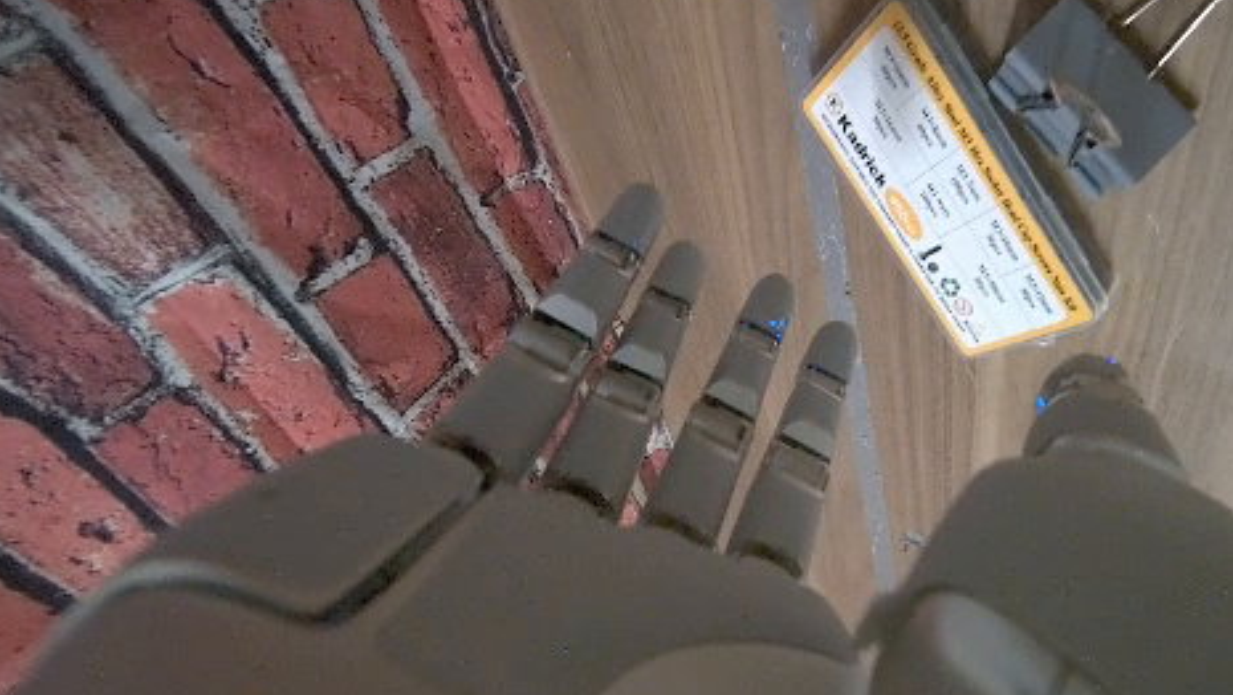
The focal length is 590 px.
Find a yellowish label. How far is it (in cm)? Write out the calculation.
Position in the image: (884, 107)
Opposite edges: (849, 49), (1027, 338)
Apparent size = √((1027 − 849)² + (338 − 49)²) = 339 px
Real size ≈ 12.3 cm
Depth = focal length × real size ÷ apparent size = 590 × 12.3 ÷ 339 = 21.4 cm
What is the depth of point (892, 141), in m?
0.223
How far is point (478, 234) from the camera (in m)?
0.449
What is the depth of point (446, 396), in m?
0.441
